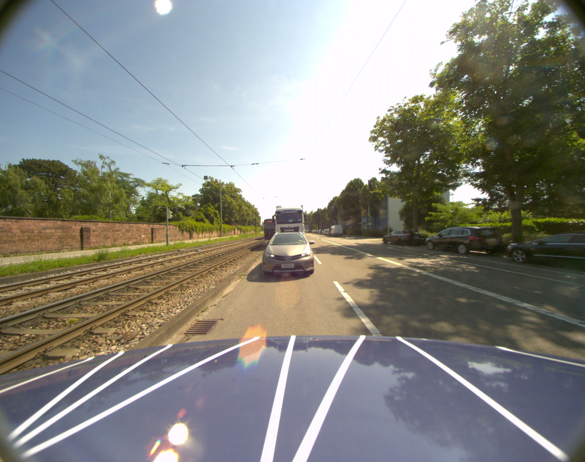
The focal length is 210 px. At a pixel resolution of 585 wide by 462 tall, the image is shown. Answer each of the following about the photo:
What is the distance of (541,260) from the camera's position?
809cm

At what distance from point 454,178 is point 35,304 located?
85.2 feet

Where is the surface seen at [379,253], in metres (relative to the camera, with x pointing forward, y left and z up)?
(12.92, -5.37, -1.29)

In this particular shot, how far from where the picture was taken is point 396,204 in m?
38.1

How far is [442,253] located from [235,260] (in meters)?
13.2

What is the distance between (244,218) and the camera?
7763 cm

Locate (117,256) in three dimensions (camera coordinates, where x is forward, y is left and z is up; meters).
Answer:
(10.84, 9.29, -1.24)

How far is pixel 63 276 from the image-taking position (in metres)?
7.65

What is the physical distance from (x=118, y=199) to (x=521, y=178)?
45.8m

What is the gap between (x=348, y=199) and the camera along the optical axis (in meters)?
47.1

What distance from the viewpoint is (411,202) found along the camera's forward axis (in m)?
25.1

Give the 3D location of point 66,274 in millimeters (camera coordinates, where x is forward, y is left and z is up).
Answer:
(7782, 8594, -1544)

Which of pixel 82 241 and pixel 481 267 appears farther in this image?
pixel 82 241

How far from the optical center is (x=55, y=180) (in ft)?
135

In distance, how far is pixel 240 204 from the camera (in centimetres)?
6010

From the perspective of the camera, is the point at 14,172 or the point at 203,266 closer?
the point at 203,266

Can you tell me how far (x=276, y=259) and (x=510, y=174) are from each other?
13826 mm

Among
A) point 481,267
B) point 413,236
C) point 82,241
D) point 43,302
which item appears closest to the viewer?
point 43,302

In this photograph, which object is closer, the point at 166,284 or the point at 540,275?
the point at 166,284

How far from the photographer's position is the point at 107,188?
32.2 meters

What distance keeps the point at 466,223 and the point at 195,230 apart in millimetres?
34058

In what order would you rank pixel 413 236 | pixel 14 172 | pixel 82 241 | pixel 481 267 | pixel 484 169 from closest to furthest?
pixel 481 267, pixel 484 169, pixel 82 241, pixel 413 236, pixel 14 172

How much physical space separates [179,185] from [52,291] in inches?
1939
